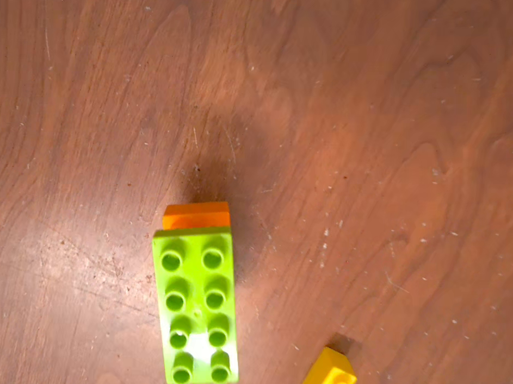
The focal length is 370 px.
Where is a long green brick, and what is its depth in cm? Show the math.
Location: (192, 253)
Edges: (191, 229), (200, 383)
Size in pixels = sqrt((200 - 191)**2 + (383 - 229)**2) = 154 px
True size ~ 6.3 cm
Depth = focal length * true size / size in pixels = 370 * 6.3 / 154 = 15.1 cm
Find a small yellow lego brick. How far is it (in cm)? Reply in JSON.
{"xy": [331, 378], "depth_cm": 21.4}
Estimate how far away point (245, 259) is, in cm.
21.8
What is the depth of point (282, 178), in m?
0.205
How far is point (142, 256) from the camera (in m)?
0.219
